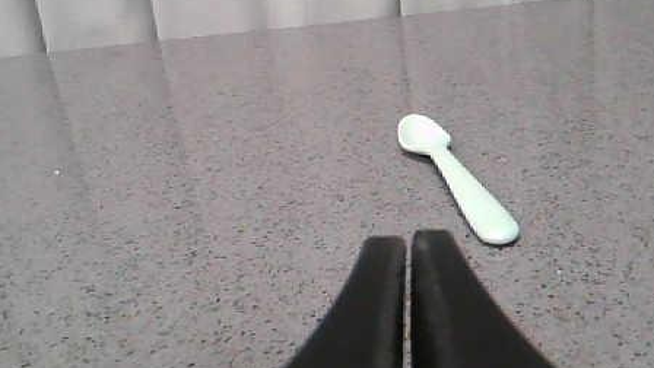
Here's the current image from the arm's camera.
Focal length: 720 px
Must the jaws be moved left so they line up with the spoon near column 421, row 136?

no

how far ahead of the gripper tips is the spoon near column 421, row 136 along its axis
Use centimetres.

32.8 centimetres

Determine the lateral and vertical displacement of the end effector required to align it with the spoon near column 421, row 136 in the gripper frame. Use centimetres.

right by 1.8 centimetres / down by 12.5 centimetres

